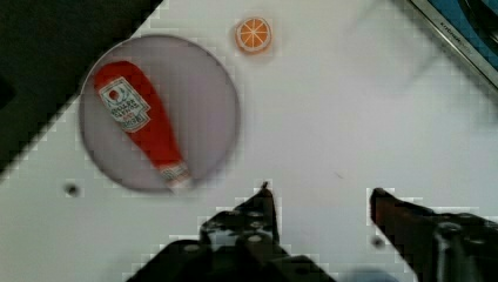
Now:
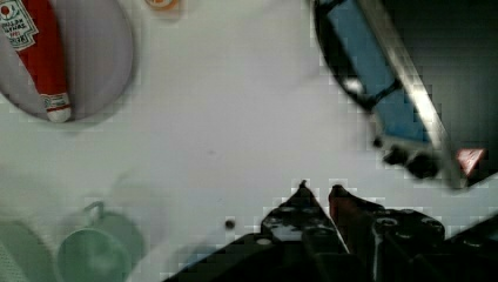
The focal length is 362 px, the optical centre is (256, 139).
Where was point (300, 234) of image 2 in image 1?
on the gripper
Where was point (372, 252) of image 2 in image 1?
on the gripper
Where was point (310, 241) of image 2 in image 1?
on the gripper
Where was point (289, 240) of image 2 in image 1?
on the gripper
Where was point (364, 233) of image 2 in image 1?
on the gripper
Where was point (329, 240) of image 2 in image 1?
on the gripper
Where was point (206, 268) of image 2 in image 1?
on the gripper
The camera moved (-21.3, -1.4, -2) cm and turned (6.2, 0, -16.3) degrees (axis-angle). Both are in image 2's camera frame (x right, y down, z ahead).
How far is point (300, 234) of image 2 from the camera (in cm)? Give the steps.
Same point in image 1: it moves with the camera, so can't triangulate
Depth by eye ≈ 11.3 cm
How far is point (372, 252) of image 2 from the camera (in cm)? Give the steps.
Same point in image 1: it moves with the camera, so can't triangulate
Depth by eye ≈ 11.9 cm
